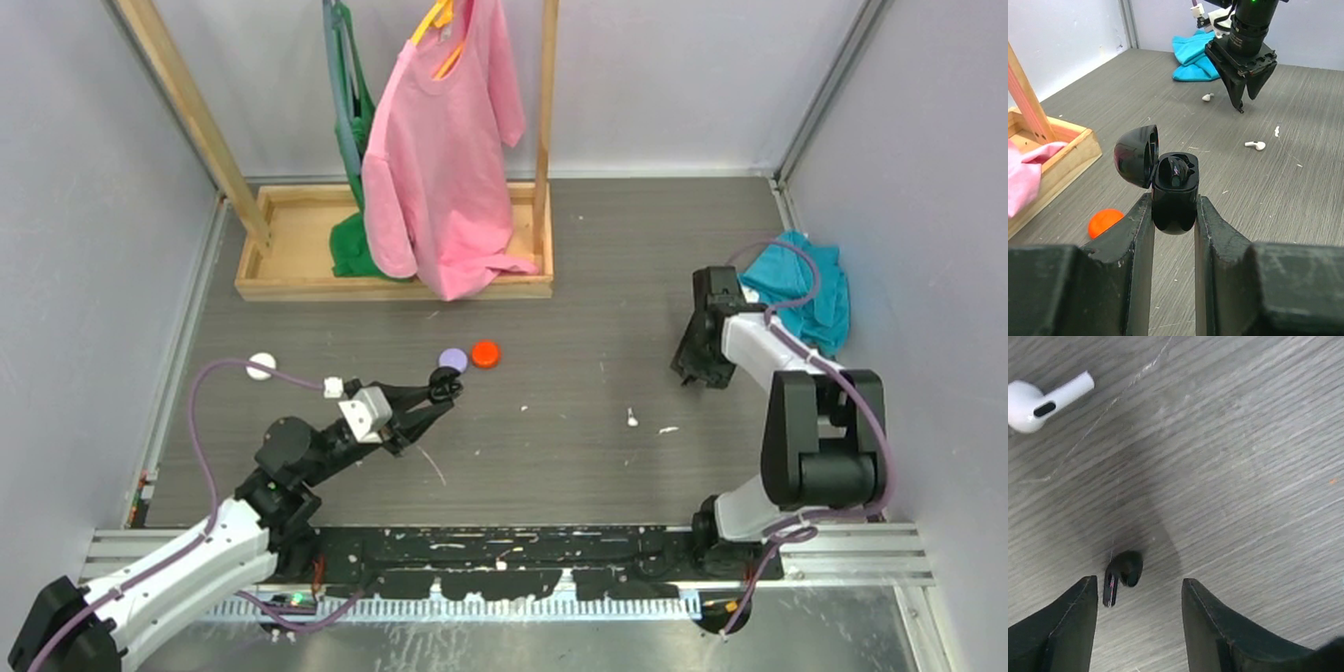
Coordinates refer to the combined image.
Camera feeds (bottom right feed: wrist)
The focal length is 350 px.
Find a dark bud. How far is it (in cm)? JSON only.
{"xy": [1122, 570], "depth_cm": 15.1}
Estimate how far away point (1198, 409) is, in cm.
12.7
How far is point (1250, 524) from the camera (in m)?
0.150
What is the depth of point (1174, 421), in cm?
12.9
